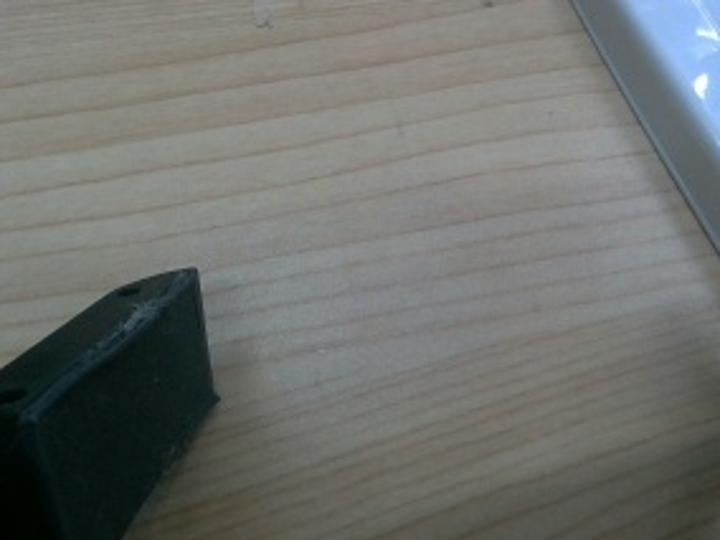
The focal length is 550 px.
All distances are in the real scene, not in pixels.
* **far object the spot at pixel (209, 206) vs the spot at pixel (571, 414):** the spot at pixel (209, 206)
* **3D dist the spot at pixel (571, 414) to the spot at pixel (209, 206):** 8.2 cm
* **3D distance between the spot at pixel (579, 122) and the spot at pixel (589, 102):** 0.7 cm
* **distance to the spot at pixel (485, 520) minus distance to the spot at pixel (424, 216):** -2.5 cm
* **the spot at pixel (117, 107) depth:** 13.1 cm
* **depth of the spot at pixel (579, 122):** 11.8 cm
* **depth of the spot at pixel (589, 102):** 12.0 cm
